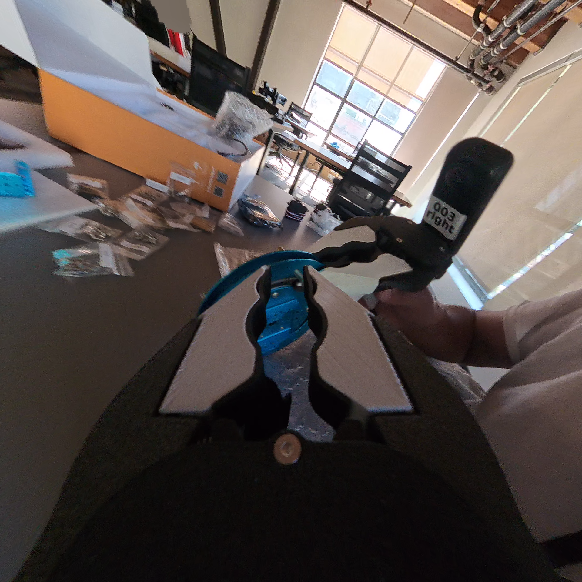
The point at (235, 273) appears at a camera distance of 16.5 cm.
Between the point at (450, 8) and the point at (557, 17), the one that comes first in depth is the point at (557, 17).
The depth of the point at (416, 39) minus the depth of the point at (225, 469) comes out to 425.4 cm.
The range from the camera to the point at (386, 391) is 6.8 cm.
